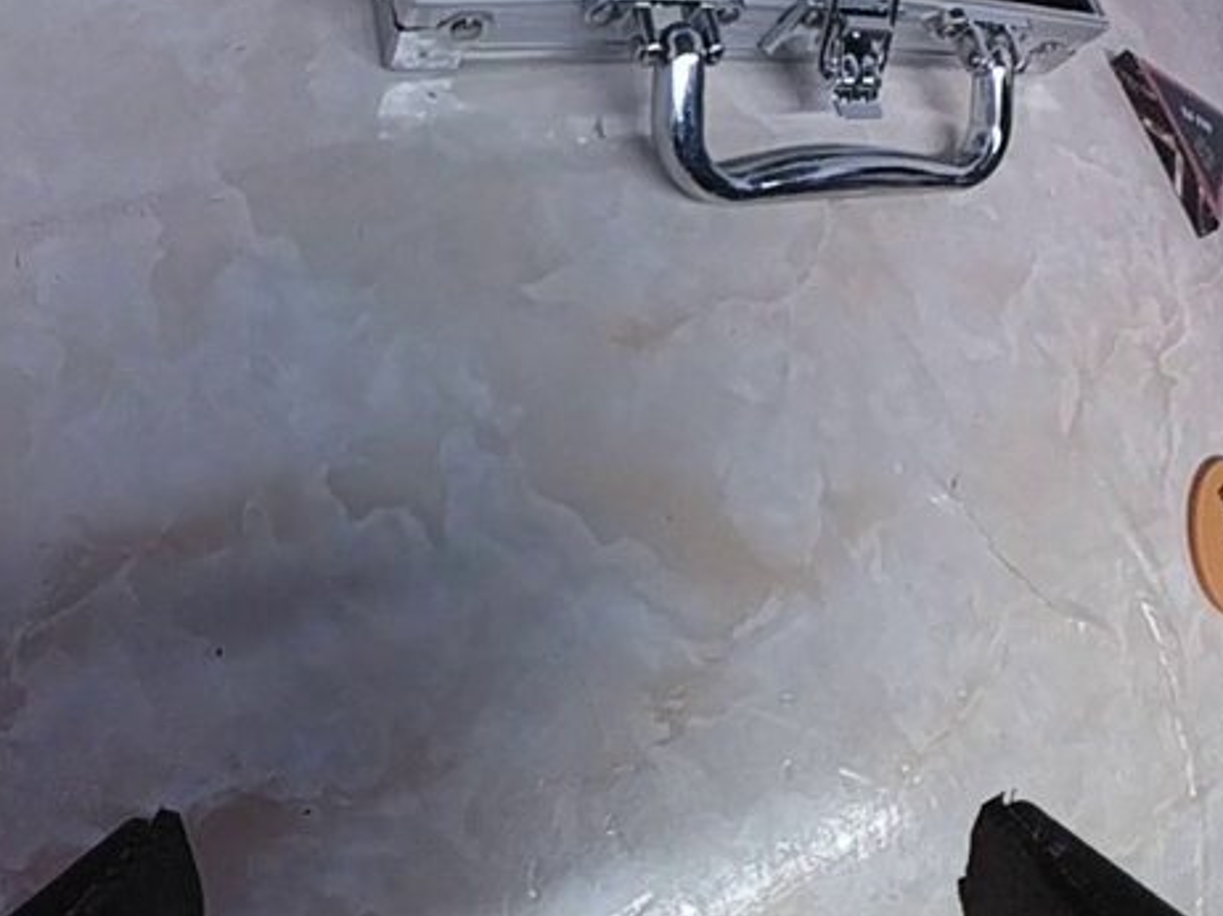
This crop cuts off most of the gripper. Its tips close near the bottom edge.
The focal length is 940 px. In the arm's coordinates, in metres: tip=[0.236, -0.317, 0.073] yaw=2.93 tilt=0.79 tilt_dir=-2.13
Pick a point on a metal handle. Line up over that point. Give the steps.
Metal handle: at (790, 173)
Going straight down, the gripper lands at: (455, 799)
Offset right in the image ≈ 0.071 m
Offset up in the image ≈ 0.127 m
Image right, in the arm's axes = (cos(yaw), sin(yaw)) = (cos(2.93), sin(2.93)) = (-0.978, 0.210)
Image up, in the arm's axes = (-sin(yaw), cos(yaw)) = (-0.210, -0.978)
Move = offset right × image right + offset up × image up = 0.071 × (-0.978, 0.210) + 0.127 × (-0.210, -0.978) = (-0.096, -0.109) m
Goal = tip + move = (0.236, -0.317) + (-0.096, -0.109) = (0.140, -0.426) m
Distance to move = √((-0.096)² + (-0.109)²) = 0.145 m
Lined up to begin with (within 0.02 m)? 0.145 ≥ 0.02, so no
